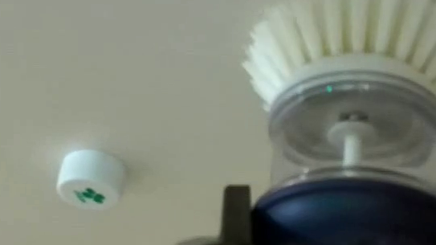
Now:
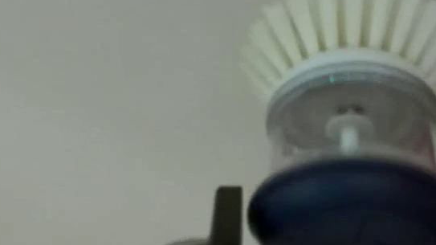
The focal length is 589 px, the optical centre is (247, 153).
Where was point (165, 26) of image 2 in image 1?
out of view
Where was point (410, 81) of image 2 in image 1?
moved
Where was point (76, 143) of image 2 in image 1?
[245, 3]
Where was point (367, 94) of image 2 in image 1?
moved
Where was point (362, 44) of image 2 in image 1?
moved
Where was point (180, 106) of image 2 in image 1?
out of view
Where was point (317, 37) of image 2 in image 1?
moved
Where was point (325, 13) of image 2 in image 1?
moved
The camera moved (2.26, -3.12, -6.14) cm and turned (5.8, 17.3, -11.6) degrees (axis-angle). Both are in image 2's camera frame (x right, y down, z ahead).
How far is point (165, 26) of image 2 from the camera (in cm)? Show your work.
In image 1: out of view, so can't triangulate
Depth ≈ 20.9 cm
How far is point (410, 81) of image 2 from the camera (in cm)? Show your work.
In image 1: it moved, so can't triangulate
Depth ≈ 16.7 cm
